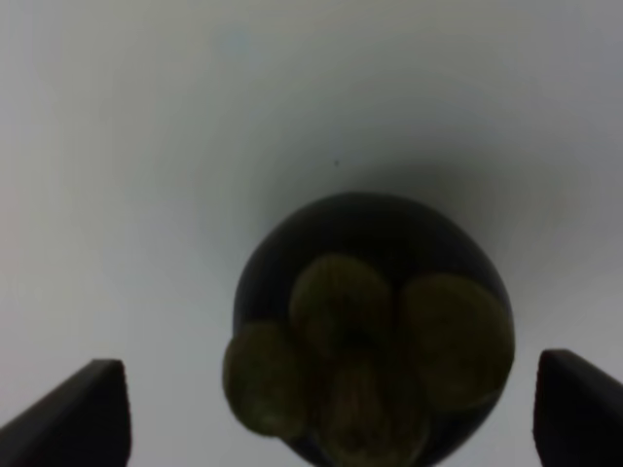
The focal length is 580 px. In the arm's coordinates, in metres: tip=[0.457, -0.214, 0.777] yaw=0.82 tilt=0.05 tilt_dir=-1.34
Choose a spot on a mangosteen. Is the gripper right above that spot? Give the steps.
Mangosteen: pixel (370, 331)
Where the gripper would land: (332, 375)
Gap right in the picture: about 0.008 m
Gap up in the picture: about 0.006 m
Picture right, in the arm's axes = (cos(yaw), sin(yaw)) = (cos(0.82), sin(0.82)) = (0.682, 0.731)
Picture up, in the arm's axes = (-sin(yaw), cos(yaw)) = (-0.731, 0.682)
Move = gap right * picture right + gap up * picture up = 0.008 * (0.682, 0.731) + 0.006 * (-0.731, 0.682) = (0.001, 0.010) m
New position = tip + move = (0.457, -0.214) + (0.001, 0.010) = (0.458, -0.204) m
Distance to move = sqrt(0.001^2 + 0.010^2) = 0.010 m
Lined up (within 0.02 m)? 0.010 < 0.02, so yes
